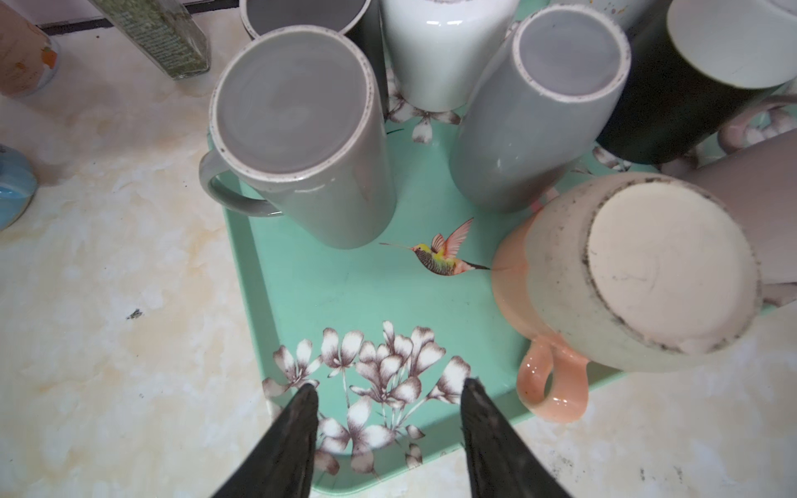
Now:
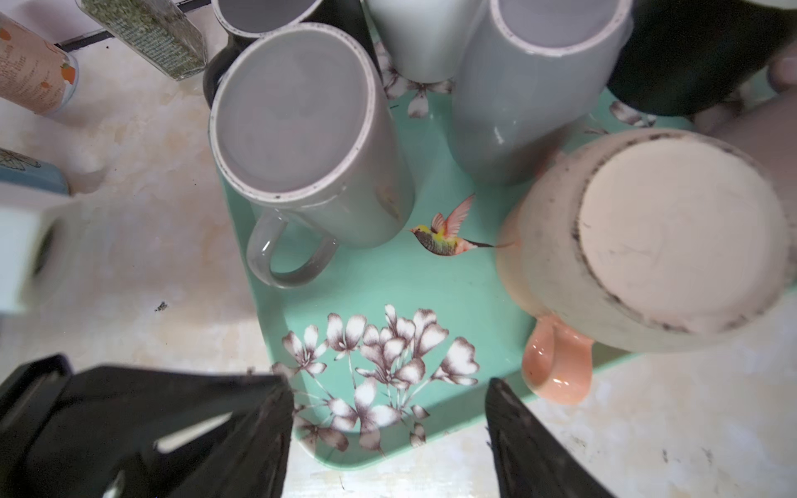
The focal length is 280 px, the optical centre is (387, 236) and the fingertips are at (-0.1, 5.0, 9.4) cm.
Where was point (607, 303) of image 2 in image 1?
[612, 324]
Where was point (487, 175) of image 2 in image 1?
[487, 202]
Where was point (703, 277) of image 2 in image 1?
[691, 303]
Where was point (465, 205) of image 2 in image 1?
[465, 228]
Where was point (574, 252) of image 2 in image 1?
[584, 276]
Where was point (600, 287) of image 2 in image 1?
[607, 309]
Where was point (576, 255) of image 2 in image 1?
[585, 278]
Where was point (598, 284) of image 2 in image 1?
[605, 306]
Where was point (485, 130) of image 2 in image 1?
[488, 161]
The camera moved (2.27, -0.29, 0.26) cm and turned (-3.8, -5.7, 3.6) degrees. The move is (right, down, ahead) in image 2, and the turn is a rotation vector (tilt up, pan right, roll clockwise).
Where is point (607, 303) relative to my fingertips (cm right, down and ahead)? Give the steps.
Match in image 1: (612, 324)
Lens distortion: small
Corrected for the turn = (612, 324) rotated by (3.8, 5.7, -3.6) degrees = (662, 295)
Shift in x = 662 - 607 = 55 px
Pixels from centre = 662 - 387 = 275 px
Depth = (focal length * move right - pixels from centre * move ahead) / shift = (280 * 2.27 - 275 * 0.26) / 55 = (635.6 - 71.5) / 55 = 564.1 / 55 = 10.3 cm
Right of the camera ≈ 8.1 cm
Down from the camera ≈ 2.3 cm
Offset = (right, down, depth) - fingertips = (8.1, 2.3, 10.3) - (-0.1, 5.0, 9.4) = (8.2, -2.7, 0.9) cm
Would closing now pinch that exact spot? no
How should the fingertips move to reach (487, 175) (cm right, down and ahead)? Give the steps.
Match in image 1: (487, 202)
Lens distortion: small
Corrected for the turn = (487, 202) rotated by (3.8, 5.7, -3.6) degrees = (518, 174)
Shift in x = 518 - 487 = 31 px
Pixels from centre = 518 - 387 = 131 px
Depth = (focal length * move right - pixels from centre * move ahead) / shift = (280 * 2.27 - 131 * 0.26) / 31 = (635.6 - 34.06) / 31 = 601.54 / 31 = 19.4 cm
Right of the camera ≈ 7.0 cm
Down from the camera ≈ -3.9 cm
Offset = (right, down, depth) - fingertips = (7.0, -3.9, 19.4) - (-0.1, 5.0, 9.4) = (7.1, -8.9, 10.0) cm
Would closing now pinch that exact spot? no
